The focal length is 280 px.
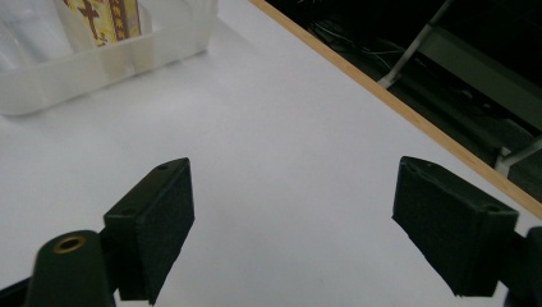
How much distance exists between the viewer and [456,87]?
6.025ft

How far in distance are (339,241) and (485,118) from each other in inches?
81.25

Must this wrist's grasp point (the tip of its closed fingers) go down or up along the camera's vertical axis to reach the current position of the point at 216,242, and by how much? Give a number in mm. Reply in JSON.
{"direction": "down", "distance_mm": 63}

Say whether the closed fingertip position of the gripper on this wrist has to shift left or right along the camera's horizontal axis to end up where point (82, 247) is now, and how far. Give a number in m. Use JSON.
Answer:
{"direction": "left", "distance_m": 0.048}

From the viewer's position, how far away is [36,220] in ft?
0.621

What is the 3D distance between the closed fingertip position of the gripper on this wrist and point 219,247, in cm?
13.2

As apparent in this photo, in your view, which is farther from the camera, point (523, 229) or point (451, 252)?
point (523, 229)

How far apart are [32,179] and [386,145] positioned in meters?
0.349

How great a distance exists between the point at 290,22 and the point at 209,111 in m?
0.266

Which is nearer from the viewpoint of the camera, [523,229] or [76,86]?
[76,86]

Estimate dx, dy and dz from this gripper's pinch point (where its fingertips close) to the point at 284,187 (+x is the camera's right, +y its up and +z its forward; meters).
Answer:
(0.004, -0.026, 0.151)

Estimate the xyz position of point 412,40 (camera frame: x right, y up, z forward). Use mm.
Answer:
(929, 740, 1810)

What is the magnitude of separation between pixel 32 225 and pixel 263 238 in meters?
0.163

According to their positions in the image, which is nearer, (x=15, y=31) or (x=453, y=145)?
(x=15, y=31)

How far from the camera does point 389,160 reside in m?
0.328

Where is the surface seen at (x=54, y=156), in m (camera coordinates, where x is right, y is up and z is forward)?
(-0.169, -0.003, 0.216)

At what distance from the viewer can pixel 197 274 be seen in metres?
0.200

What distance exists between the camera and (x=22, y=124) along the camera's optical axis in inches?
8.76

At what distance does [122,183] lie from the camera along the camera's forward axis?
0.220 metres

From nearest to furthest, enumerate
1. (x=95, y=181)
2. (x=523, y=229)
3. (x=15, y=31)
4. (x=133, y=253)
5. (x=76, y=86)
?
1. (x=133, y=253)
2. (x=95, y=181)
3. (x=76, y=86)
4. (x=15, y=31)
5. (x=523, y=229)

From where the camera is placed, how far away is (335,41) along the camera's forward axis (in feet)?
5.794

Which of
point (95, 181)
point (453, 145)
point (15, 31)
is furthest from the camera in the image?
point (453, 145)

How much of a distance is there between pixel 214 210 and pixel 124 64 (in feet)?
0.516

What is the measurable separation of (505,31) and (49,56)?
6.340ft

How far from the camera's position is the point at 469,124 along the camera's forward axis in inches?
66.54

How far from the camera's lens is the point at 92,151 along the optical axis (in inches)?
8.96

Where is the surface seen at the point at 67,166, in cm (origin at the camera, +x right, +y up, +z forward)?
(-15.8, -1.1, 21.5)
